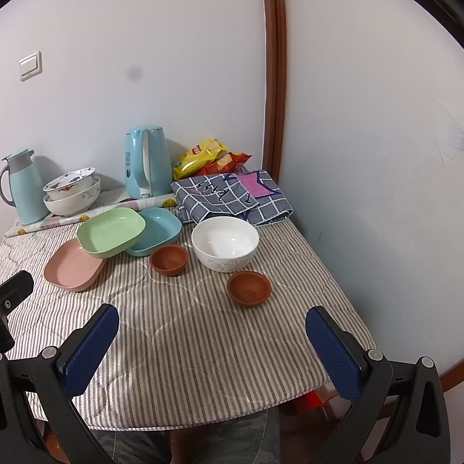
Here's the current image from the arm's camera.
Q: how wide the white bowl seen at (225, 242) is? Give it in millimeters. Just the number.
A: 118
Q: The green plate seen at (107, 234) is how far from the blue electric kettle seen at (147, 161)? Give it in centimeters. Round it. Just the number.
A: 22
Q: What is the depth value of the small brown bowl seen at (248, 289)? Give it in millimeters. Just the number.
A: 360
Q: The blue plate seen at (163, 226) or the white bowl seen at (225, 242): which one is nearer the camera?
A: white bowl
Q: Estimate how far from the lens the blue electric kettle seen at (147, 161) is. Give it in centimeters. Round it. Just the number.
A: 54
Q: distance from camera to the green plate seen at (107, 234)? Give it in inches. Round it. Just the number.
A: 17
